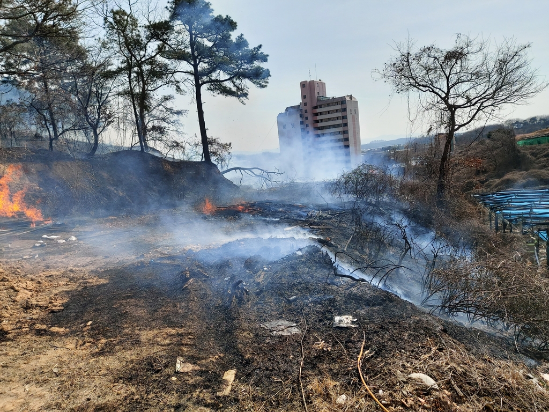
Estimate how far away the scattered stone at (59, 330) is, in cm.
435.9
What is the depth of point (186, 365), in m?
3.539
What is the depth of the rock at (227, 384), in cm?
329.3
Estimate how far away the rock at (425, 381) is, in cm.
316.4
